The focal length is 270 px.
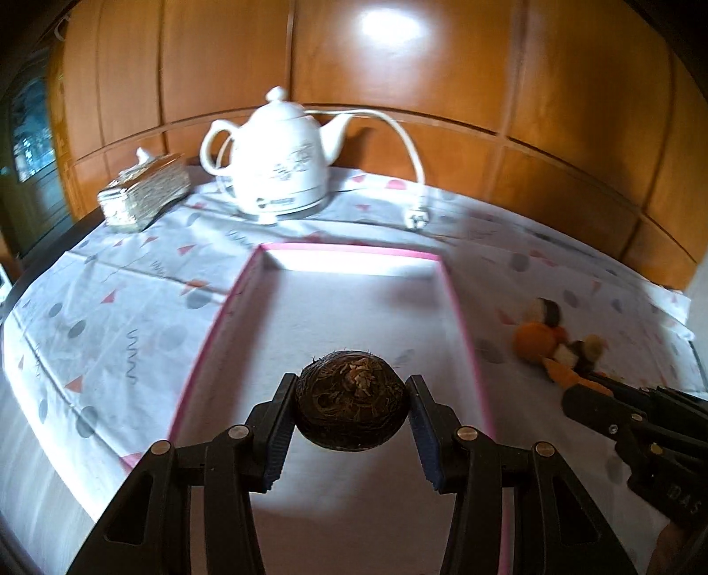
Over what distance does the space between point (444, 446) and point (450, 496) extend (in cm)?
10.1

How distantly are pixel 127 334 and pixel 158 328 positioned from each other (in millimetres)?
42

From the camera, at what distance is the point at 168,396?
6.64 inches

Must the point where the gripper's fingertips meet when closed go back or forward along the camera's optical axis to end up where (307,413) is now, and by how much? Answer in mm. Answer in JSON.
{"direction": "back", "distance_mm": 33}

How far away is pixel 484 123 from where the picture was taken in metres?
0.342

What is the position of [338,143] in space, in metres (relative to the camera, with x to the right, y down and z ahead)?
(-0.019, -0.243, 0.348)

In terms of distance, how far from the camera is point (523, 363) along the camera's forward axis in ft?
0.697

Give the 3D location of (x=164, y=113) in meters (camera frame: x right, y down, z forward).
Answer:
(-0.465, -0.487, 0.422)

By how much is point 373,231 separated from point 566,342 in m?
0.257

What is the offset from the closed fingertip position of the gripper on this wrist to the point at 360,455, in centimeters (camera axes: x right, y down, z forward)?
(0.6, 5.6, 2.1)

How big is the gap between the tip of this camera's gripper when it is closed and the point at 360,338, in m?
0.091

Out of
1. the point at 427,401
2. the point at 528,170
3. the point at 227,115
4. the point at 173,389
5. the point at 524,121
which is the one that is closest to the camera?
the point at 427,401

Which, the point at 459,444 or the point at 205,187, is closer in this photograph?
the point at 459,444

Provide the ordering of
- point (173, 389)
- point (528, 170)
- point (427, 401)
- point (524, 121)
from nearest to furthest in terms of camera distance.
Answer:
1. point (427, 401)
2. point (173, 389)
3. point (524, 121)
4. point (528, 170)

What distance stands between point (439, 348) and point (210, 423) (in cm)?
18.4

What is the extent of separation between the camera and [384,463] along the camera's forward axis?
0.148 m

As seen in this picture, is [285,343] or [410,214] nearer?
[285,343]

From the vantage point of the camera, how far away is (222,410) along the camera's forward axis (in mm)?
164

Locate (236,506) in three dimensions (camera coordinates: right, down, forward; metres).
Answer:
(-0.027, 0.046, 0.046)

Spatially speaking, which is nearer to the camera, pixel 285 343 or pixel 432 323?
pixel 285 343

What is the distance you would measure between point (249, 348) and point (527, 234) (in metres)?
0.470

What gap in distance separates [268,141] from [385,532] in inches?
16.21

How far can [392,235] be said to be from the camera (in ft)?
1.058

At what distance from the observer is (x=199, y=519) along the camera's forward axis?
106mm

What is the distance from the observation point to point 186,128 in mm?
454

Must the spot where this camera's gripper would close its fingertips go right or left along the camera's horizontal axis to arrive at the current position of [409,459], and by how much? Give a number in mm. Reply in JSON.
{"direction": "right", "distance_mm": 37}

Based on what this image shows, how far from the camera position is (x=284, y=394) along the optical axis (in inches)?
3.92
